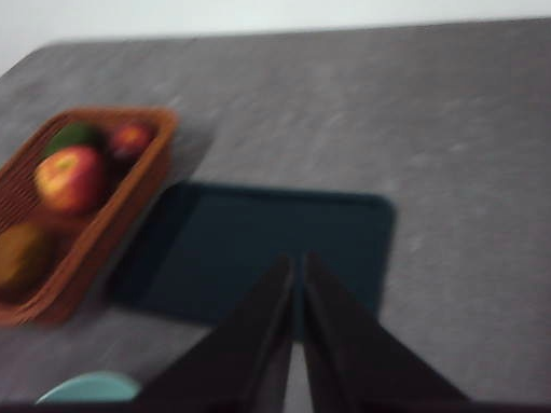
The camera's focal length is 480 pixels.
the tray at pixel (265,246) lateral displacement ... Left by 2.9 centimetres
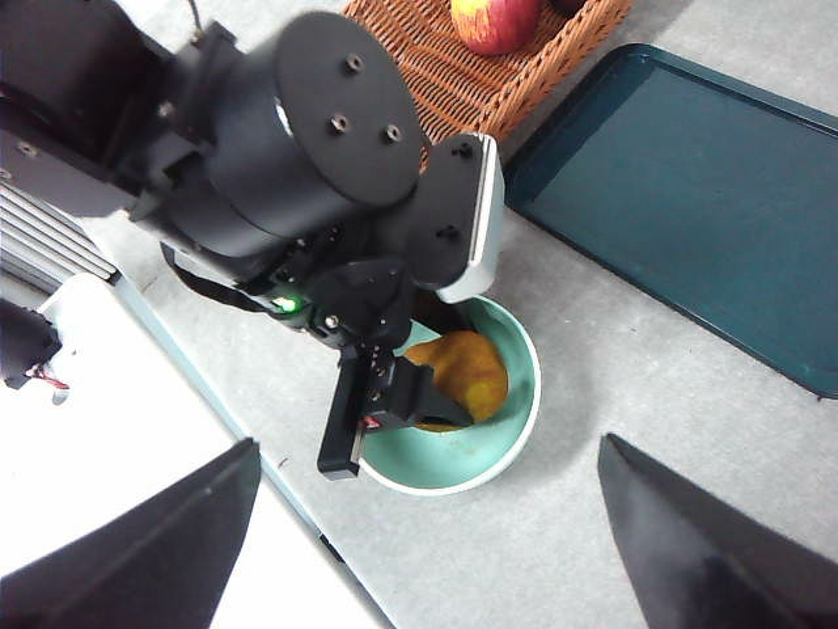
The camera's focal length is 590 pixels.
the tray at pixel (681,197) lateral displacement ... Right by 16.7 centimetres
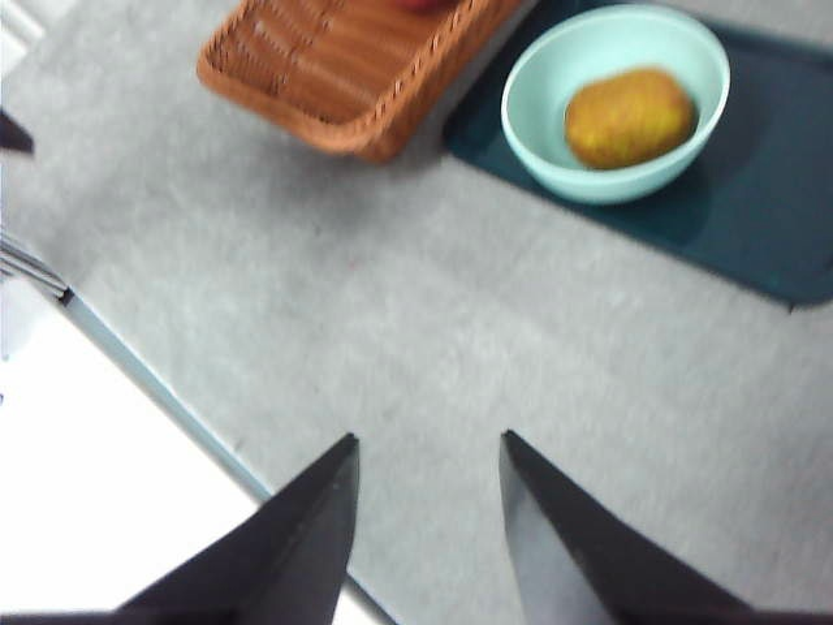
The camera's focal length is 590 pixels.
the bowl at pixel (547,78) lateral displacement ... Right by 7.6 centimetres
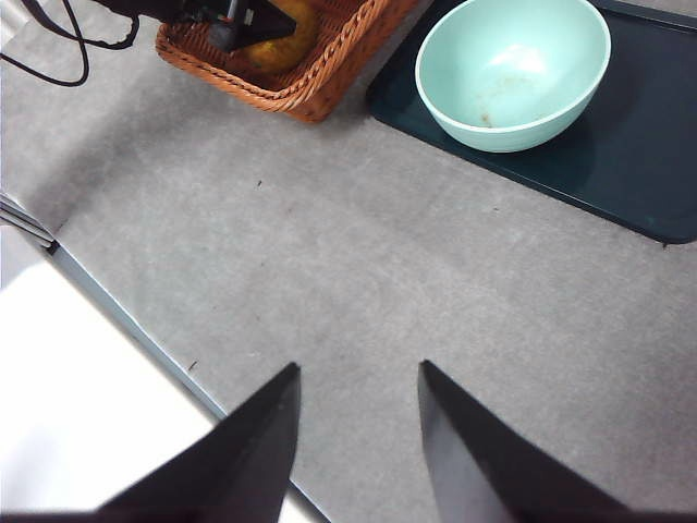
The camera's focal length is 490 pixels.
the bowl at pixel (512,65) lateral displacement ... Right by 11.7 centimetres
